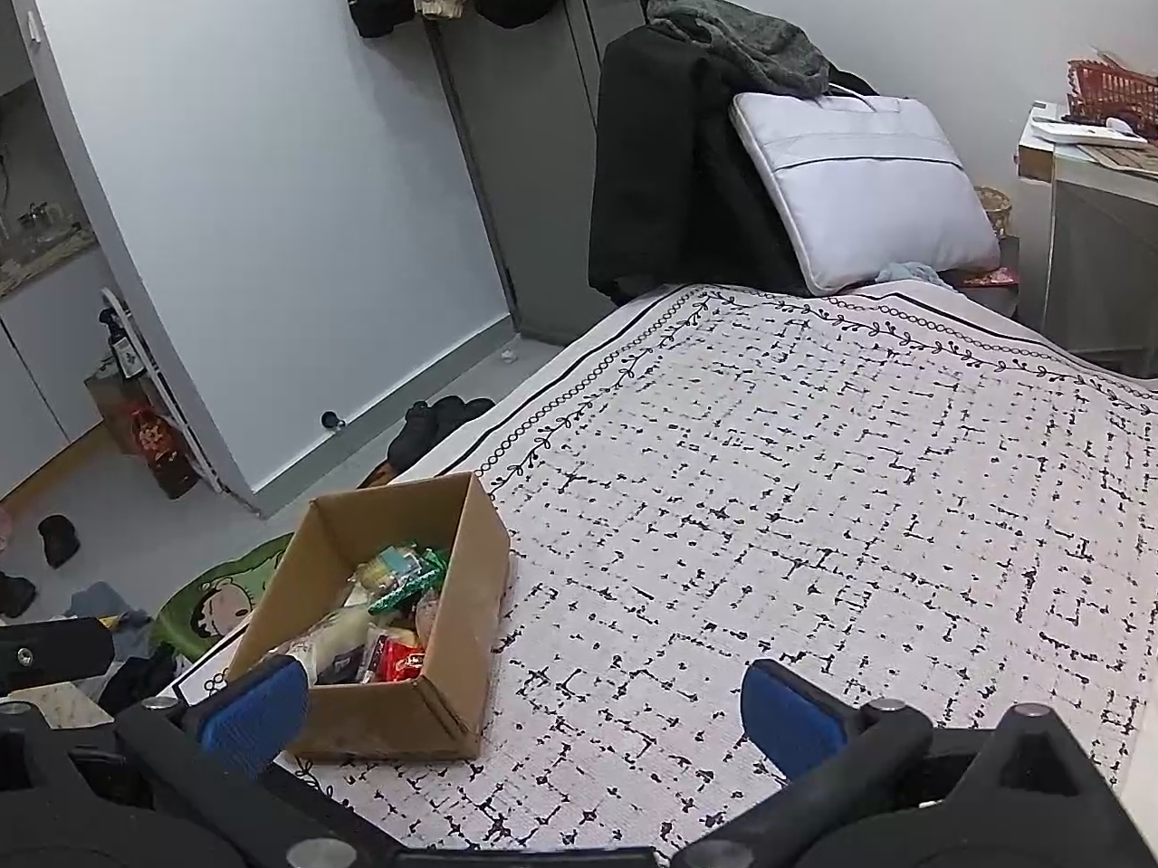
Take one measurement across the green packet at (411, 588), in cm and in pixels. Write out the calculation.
Physical size ≈ 5.9 cm
Edge pixels: (392, 609), (444, 554)
Size in the image = sqrt((444 - 392)^2 + (609 - 554)^2) = 76 px
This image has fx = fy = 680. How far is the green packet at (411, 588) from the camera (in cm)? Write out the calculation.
Depth = focal length * physical size / size in the image = 680 * 5.9 / 76 = 52.8 cm
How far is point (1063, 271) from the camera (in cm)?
79.9
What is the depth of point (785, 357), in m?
0.677
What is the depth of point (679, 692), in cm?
42.0
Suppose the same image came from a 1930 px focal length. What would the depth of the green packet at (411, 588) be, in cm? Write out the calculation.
Depth = focal length * physical size / size in the image = 1930 * 5.9 / 76 = 149.8 cm
